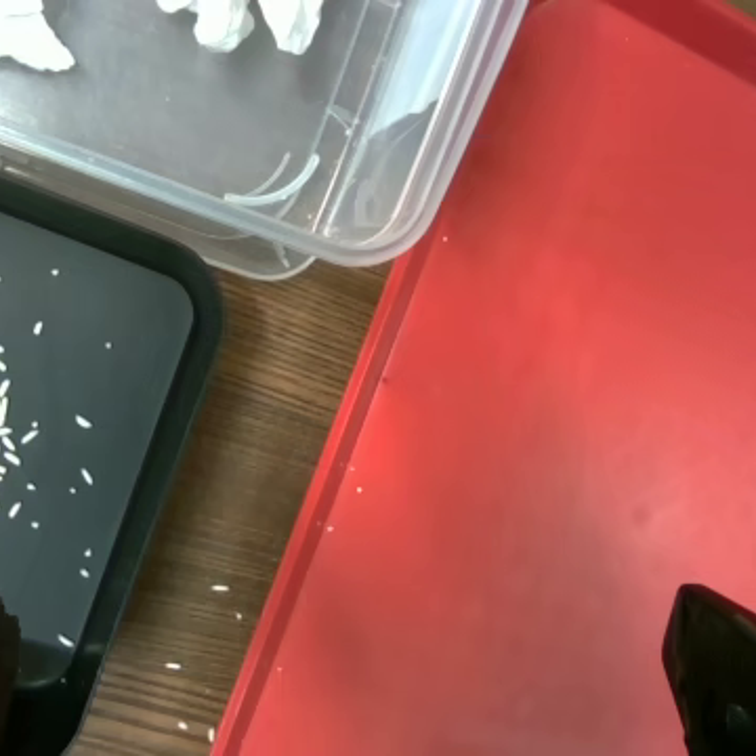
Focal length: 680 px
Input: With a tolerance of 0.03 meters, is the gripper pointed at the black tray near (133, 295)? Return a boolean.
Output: false
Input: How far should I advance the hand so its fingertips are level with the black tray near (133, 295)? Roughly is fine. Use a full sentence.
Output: Moving straight along its axis, the tool tip reaches the level of the black tray near (133, 295) after 0.17 meters.
